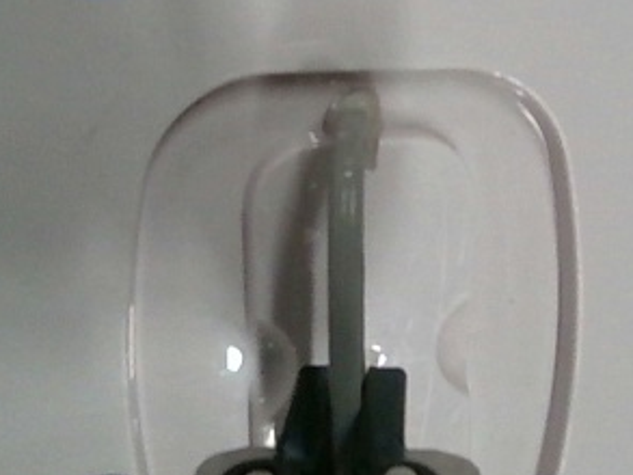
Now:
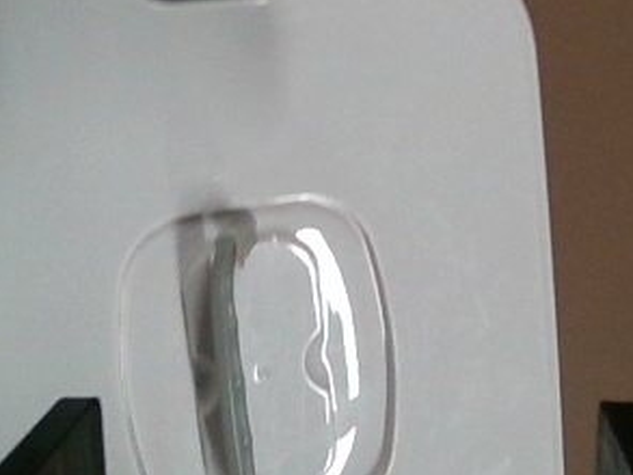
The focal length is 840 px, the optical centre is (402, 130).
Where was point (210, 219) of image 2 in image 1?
[315, 83]
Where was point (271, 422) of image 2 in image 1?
hidden
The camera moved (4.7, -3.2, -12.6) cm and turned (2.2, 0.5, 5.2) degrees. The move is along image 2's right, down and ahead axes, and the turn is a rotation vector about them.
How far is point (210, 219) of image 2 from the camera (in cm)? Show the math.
In image 1: (315, 83)
Lens distortion: small
Without the rotation = (315, 83) rotated by (-2.2, -0.5, -5.2) degrees = (305, 124)
Disparity in x = 305 - 210 = 95 px
Pixels from centre = 305 - 402 = -97 px
Depth = (focal length · move right - pixels from centre · move ahead) / disparity = (840 · 4.7 - (-97) · (-12.6)) / 95 = (3948 - 1222.2) / 95 = 2725.8 / 95 = 28.7 cm
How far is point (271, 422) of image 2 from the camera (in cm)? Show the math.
In image 1: hidden, so can't triangulate
Estimated depth ≈ 30.8 cm
